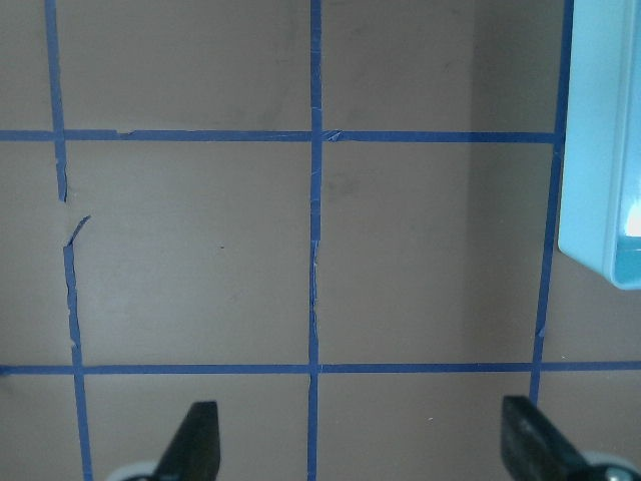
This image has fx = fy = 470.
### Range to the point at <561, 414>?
51.4 cm

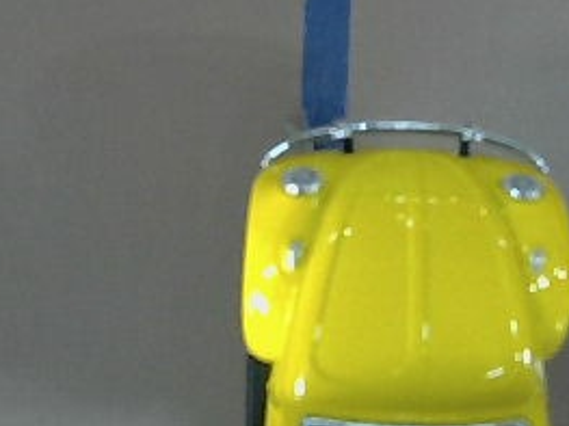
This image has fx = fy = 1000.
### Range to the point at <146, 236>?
21.5 cm

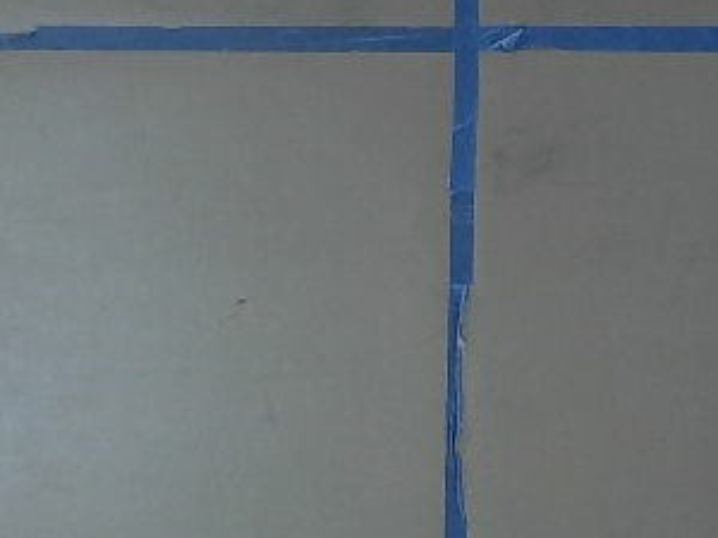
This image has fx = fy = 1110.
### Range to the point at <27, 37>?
46.4 cm

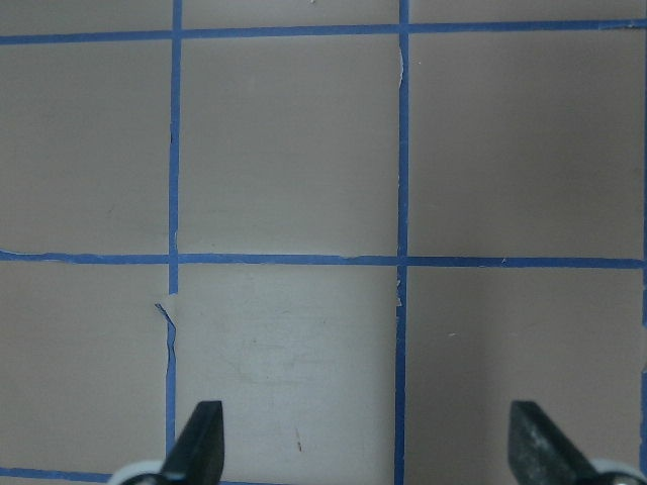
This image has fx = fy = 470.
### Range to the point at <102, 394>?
50.3 cm

